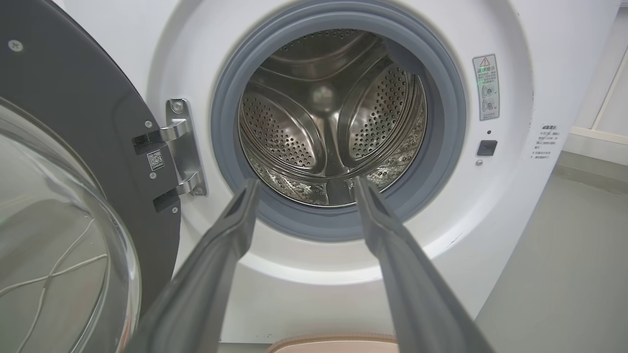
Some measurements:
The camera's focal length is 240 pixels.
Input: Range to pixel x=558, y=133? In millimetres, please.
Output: It's roughly 302 mm from the lens.
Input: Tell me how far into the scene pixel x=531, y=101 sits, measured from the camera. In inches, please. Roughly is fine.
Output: It's 11 in away.
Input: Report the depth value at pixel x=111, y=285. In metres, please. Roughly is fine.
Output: It's roughly 0.22 m from the lens.
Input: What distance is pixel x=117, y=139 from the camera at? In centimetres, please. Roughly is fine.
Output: Pixel x=117, y=139 sits about 23 cm away.
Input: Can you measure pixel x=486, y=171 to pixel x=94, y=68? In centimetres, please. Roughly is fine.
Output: 48 cm or so.
